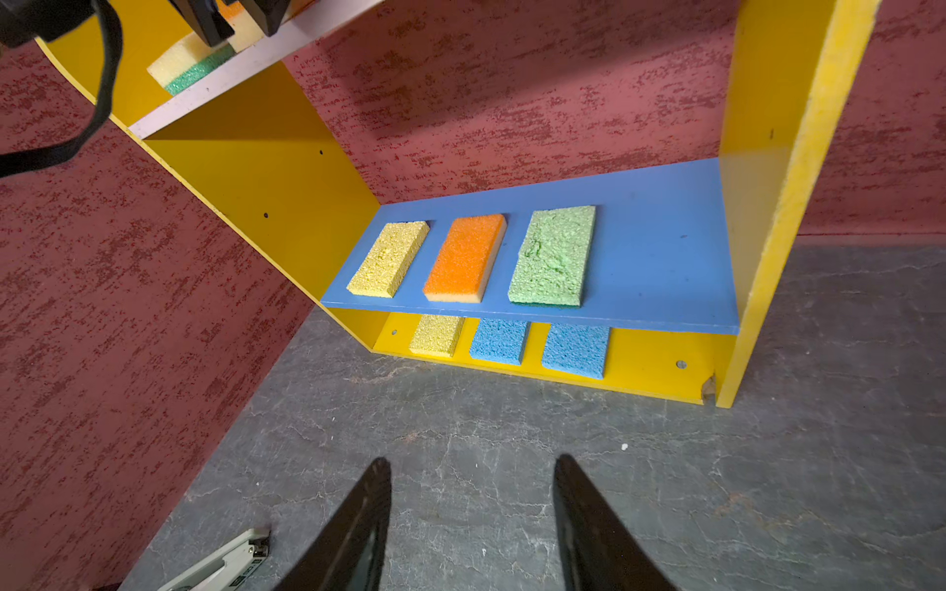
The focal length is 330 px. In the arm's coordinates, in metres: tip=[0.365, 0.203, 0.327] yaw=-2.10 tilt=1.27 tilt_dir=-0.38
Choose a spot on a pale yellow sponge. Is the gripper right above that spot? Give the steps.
Pale yellow sponge: at (382, 272)
Spot straight below the gripper: (609, 588)
Gap right in the picture ~ -0.187 m
Gap up in the picture ~ 0.295 m
Picture right, in the arm's axes = (cos(yaw), sin(yaw)) = (cos(-2.10), sin(-2.10)) = (-0.505, -0.863)
Picture up, in the arm's axes = (-sin(yaw), cos(yaw)) = (0.863, -0.505)
Move = gap right * picture right + gap up * picture up = -0.187 * (-0.505, -0.863) + 0.295 * (0.863, -0.505) = (0.349, 0.012) m
Target = tip + move = (0.365, 0.203) + (0.349, 0.012) = (0.714, 0.215) m
Length of the move = sqrt(0.349**2 + 0.012**2) = 0.349 m
Lined up (within 0.02 m)? 0.349 >= 0.02, so no
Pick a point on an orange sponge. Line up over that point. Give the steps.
Orange sponge: at (461, 272)
Spot straight below the gripper: (609, 588)
Gap right in the picture ~ -0.071 m
Gap up in the picture ~ 0.246 m
Picture right, in the arm's axes = (cos(yaw), sin(yaw)) = (cos(-2.10), sin(-2.10)) = (-0.505, -0.863)
Picture up, in the arm's axes = (-sin(yaw), cos(yaw)) = (0.863, -0.505)
Move = gap right * picture right + gap up * picture up = -0.071 * (-0.505, -0.863) + 0.246 * (0.863, -0.505) = (0.248, -0.063) m
Target = tip + move = (0.365, 0.203) + (0.248, -0.063) = (0.613, 0.140) m
Length of the move = sqrt(0.248**2 + (-0.063)**2) = 0.256 m
Lined up to begin with (within 0.02 m)? 0.256 >= 0.02, so no
